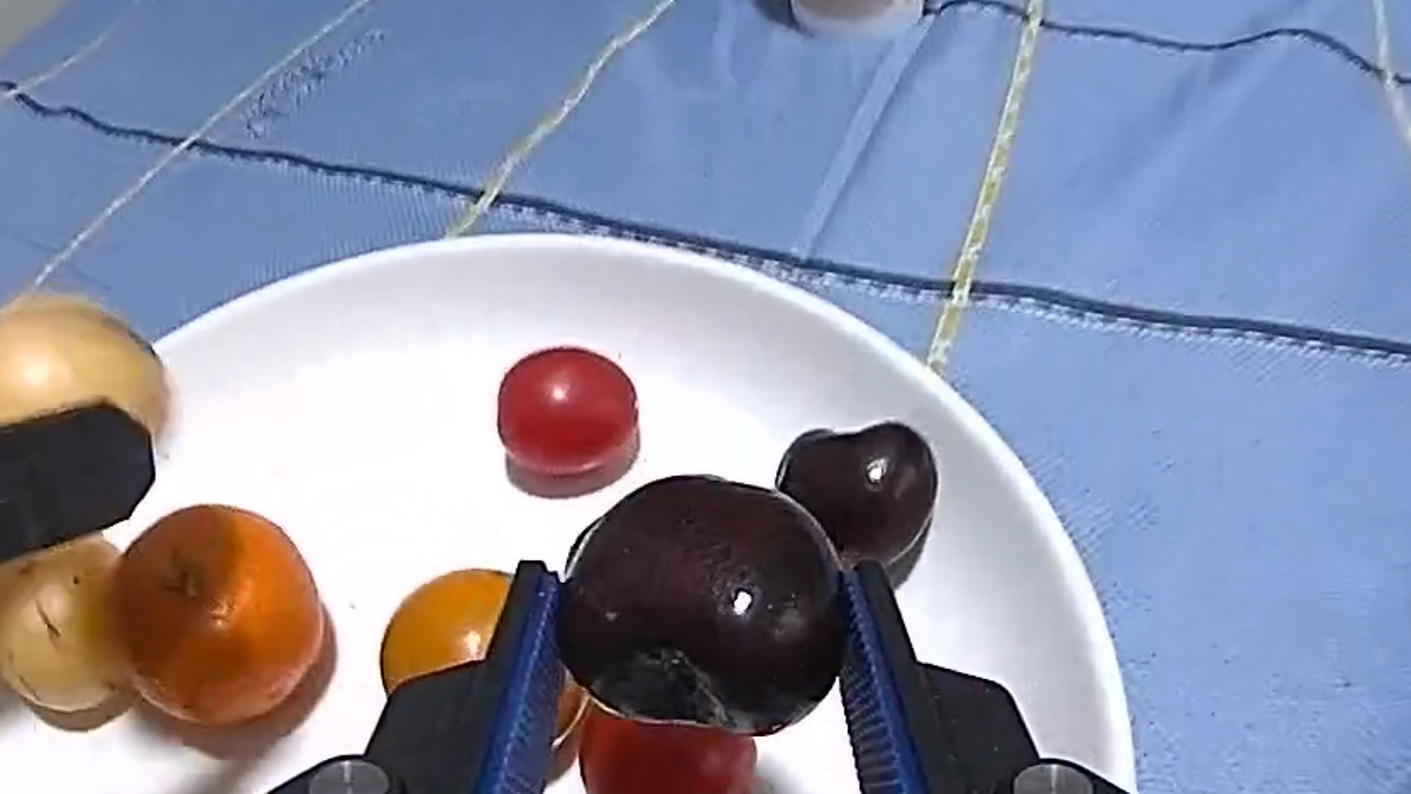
Swiping on a touchscreen showing this image from the pale yellow fruit near (51, 364) straight over to the dark purple fruit near (701, 603), would the swipe go right or left?
Right
Would a rightward swipe starting at the pale yellow fruit near (51, 364), as seen by the camera, head toward the dark purple fruit near (701, 603)?
Yes
In a per-half count of items, which half's total, left or right, does the white plate near (357, 342) add to?
Left
